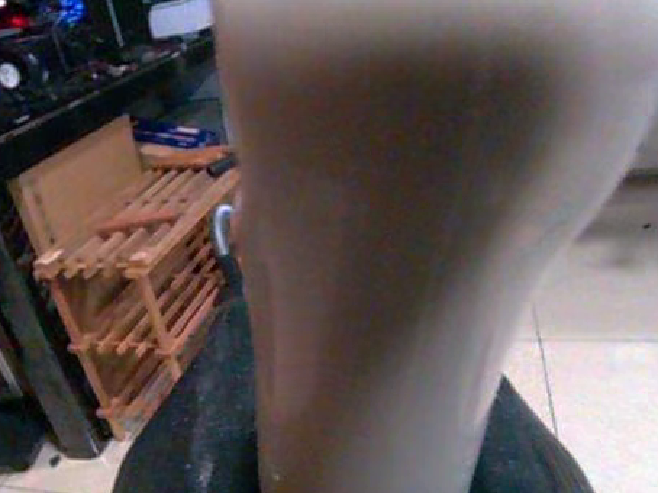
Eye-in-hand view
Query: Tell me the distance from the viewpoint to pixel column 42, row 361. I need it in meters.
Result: 1.06 meters.
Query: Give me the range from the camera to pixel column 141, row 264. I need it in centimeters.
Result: 96 centimeters.
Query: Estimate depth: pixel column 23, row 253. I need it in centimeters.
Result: 101 centimeters.
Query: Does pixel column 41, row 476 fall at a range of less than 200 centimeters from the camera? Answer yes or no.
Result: Yes.
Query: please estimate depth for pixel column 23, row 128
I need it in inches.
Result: 40 inches.
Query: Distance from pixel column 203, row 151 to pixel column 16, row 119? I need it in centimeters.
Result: 41 centimeters.
